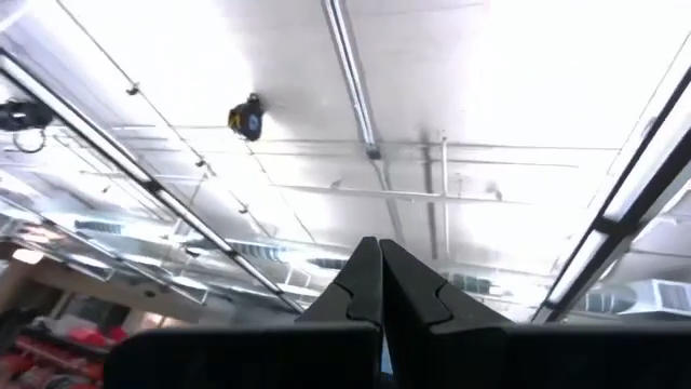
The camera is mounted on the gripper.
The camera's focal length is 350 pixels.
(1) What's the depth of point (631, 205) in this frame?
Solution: ~1.51 meters
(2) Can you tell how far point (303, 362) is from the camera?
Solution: ~0.04 meters
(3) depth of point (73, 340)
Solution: ~2.60 meters
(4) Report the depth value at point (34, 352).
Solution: ~2.73 meters
